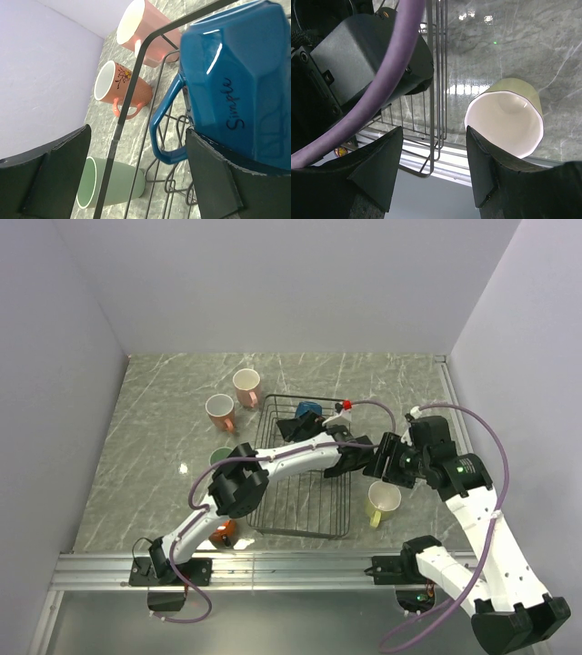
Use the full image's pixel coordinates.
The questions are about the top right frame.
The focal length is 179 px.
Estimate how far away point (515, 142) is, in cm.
21.7
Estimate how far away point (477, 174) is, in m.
0.10
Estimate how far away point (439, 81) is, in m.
0.34
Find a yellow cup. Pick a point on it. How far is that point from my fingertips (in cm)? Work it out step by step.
Where the fingertips would meet: at (433, 130), depth ≈ 14.9 cm
Yellow cup: at (509, 118), depth ≈ 29.2 cm
Ahead = object depth − fingertip depth = 29.2 − 14.9 = 14.3 cm
Right of the fingertips ≈ 11.9 cm
Down from the fingertips ≈ -0.2 cm
Straight-line distance = √(ahead² + right² + down²) = √(14.3² + 11.9² + (-0.2)²) = 18.6 cm
